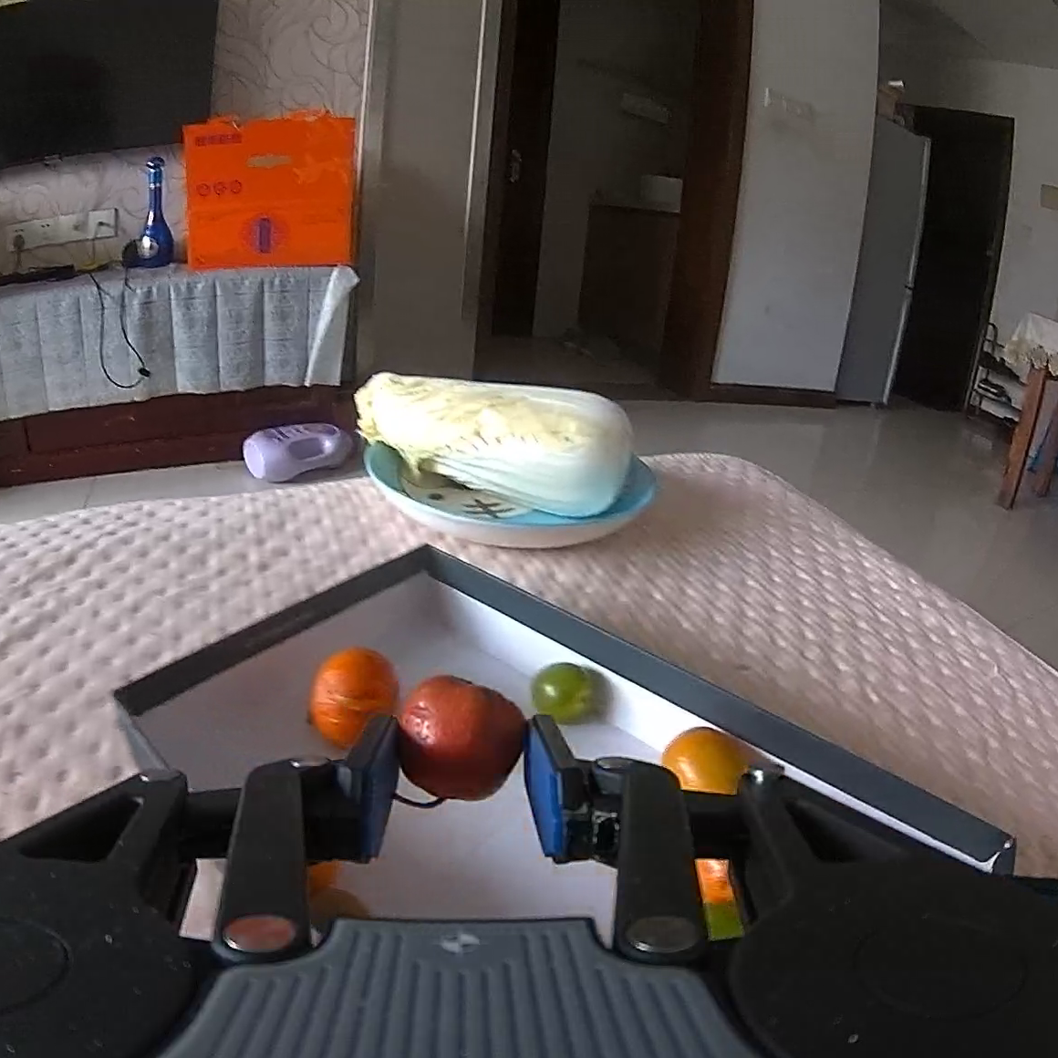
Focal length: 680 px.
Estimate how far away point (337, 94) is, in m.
1.630
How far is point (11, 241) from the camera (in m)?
1.508
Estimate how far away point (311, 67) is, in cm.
155.8
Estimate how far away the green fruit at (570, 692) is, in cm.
29.1
